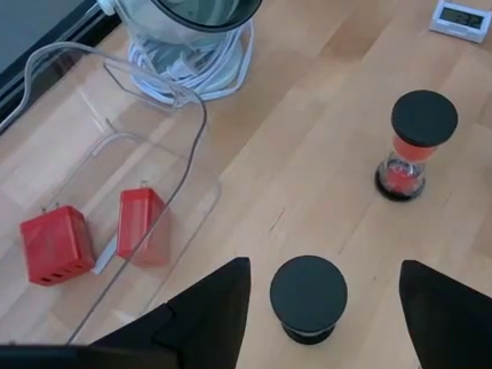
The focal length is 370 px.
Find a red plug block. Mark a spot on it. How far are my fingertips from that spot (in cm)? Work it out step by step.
Where the fingertips would meet: at (323, 274), depth ≈ 11.0 cm
Red plug block: at (55, 238), depth ≈ 31.1 cm
Forward = object depth − fingertip depth = 31.1 − 11.0 = 20.1 cm
Right of the fingertips ≈ -20.8 cm
Down from the fingertips ≈ 0.5 cm
Straight-line distance = √(forward² + right² + down²) = √(20.1² + (-20.8)² + 0.5²) = 28.9 cm
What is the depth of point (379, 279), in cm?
32.0
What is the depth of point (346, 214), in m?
0.35
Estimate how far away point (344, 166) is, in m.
0.37
